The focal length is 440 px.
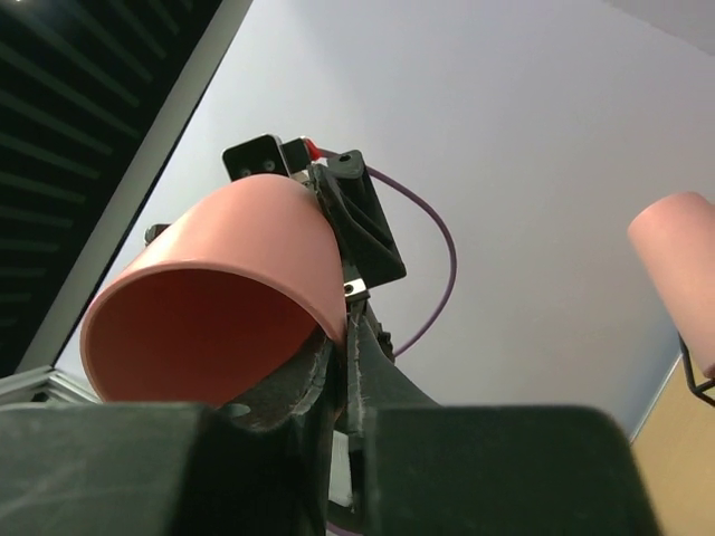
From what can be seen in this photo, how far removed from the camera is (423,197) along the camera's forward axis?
2.494 feet

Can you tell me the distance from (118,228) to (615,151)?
10.025 ft

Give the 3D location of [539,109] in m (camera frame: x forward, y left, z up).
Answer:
(0.744, -0.304, 0.273)

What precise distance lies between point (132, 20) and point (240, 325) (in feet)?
9.71

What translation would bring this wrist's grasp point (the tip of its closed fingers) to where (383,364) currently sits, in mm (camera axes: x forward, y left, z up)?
(-48, -11, -2)

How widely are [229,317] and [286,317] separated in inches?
0.92

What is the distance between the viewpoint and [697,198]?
0.34 meters

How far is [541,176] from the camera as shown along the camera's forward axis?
0.75 m

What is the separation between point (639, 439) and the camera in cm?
69.4

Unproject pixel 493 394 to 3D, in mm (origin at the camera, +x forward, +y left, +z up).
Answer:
(765, -232, -215)

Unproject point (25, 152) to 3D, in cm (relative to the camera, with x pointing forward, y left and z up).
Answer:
(234.5, 179.9, 63.8)

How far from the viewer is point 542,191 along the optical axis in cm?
74.8

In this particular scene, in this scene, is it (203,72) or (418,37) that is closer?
(418,37)

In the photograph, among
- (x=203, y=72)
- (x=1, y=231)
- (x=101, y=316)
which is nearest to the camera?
(x=101, y=316)

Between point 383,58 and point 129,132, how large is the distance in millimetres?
2721

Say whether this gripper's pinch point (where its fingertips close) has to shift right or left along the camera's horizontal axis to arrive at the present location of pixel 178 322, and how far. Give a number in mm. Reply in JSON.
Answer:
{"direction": "left", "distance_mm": 62}

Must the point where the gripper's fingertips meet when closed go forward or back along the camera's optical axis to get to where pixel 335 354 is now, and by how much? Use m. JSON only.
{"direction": "back", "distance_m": 0.041}

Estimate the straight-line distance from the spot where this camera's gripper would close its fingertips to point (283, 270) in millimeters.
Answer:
37

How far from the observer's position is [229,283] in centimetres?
18.9

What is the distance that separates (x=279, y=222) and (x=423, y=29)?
73.8cm

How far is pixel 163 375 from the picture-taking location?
0.15 m

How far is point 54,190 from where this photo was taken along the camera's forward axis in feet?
8.66

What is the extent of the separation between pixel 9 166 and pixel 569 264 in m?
2.77

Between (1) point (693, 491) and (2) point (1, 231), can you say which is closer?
(1) point (693, 491)

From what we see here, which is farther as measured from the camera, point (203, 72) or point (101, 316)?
point (203, 72)

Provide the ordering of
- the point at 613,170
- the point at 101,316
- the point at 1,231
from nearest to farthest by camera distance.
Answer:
the point at 101,316 → the point at 613,170 → the point at 1,231

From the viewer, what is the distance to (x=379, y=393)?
84 millimetres
